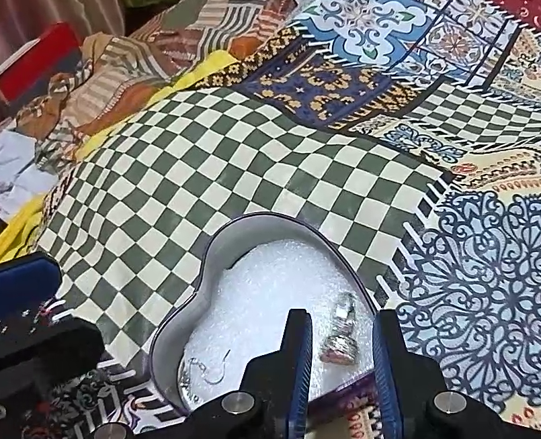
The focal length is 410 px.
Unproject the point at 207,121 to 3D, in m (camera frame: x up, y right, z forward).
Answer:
(0.066, -0.044, 0.275)

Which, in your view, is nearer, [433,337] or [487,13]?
[433,337]

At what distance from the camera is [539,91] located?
32.6 centimetres

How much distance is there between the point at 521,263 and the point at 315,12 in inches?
12.37

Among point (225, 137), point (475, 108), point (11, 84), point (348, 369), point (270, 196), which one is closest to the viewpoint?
point (348, 369)

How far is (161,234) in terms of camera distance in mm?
241

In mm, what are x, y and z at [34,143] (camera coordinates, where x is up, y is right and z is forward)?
(139, -451, 686)

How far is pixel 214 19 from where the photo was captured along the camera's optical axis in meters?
0.904

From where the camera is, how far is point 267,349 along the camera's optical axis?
17.1 cm

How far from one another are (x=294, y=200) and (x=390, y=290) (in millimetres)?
74

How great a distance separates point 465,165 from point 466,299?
0.096 m

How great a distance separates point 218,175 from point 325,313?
12.0 cm

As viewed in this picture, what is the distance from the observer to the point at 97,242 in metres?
0.244

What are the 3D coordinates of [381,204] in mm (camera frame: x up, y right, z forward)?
(8, 58, 211)

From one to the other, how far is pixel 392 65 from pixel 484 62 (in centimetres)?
10.6

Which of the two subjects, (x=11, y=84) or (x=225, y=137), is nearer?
(x=225, y=137)

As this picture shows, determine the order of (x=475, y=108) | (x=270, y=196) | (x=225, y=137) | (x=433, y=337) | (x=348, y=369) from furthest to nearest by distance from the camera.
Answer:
(x=475, y=108)
(x=225, y=137)
(x=270, y=196)
(x=433, y=337)
(x=348, y=369)

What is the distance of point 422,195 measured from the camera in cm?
20.5

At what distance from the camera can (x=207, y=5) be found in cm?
95.1

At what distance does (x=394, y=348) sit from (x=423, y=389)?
16 mm

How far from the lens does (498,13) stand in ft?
1.275

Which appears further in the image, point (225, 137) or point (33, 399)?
point (225, 137)

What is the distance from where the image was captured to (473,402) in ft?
0.234
